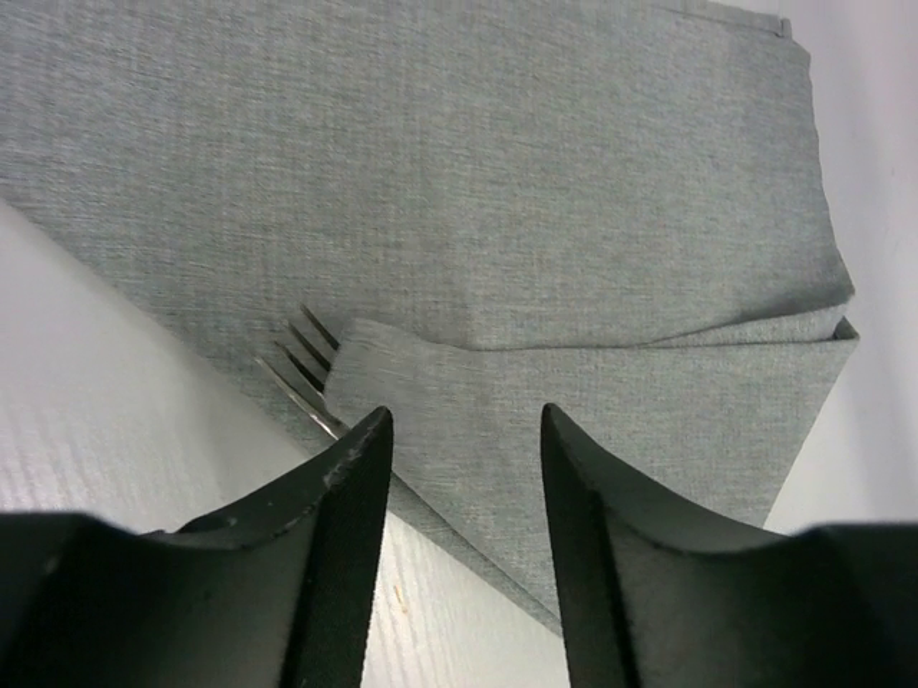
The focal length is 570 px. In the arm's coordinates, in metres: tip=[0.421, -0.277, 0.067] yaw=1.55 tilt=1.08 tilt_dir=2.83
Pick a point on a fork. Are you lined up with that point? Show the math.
Fork: pixel (313, 376)
Going straight down, the gripper lands at: (399, 417)
Gap right in the image ≈ -0.027 m
Gap up in the image ≈ 0.013 m
Image right, in the arm's axes = (cos(yaw), sin(yaw)) = (cos(1.55), sin(1.55)) = (0.021, 1.000)
Image up, in the arm's axes = (-sin(yaw), cos(yaw)) = (-1.000, 0.021)
Move = gap right * image right + gap up * image up = -0.027 * (0.021, 1.000) + 0.013 * (-1.000, 0.021) = (-0.014, -0.027) m
New position = tip + move = (0.421, -0.277) + (-0.014, -0.027) = (0.407, -0.304) m
Length of the move = sqrt((-0.014)^2 + (-0.027)^2) = 0.030 m
Lined up (within 0.02 m)? 0.030 >= 0.02, so no
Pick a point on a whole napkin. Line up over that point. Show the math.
Whole napkin: pixel (527, 178)
Going straight down, the gripper lands at: (399, 417)
Gap right in the image ≈ 0.056 m
Gap up in the image ≈ 0.096 m
Image right, in the arm's axes = (cos(yaw), sin(yaw)) = (cos(1.55), sin(1.55)) = (0.021, 1.000)
Image up, in the arm's axes = (-sin(yaw), cos(yaw)) = (-1.000, 0.021)
Move = gap right * image right + gap up * image up = 0.056 * (0.021, 1.000) + 0.096 * (-1.000, 0.021) = (-0.095, 0.058) m
New position = tip + move = (0.421, -0.277) + (-0.095, 0.058) = (0.326, -0.219) m
Length of the move = sqrt((-0.095)^2 + 0.058^2) = 0.111 m
Lined up already (within 0.02 m)? 0.111 >= 0.02, so no
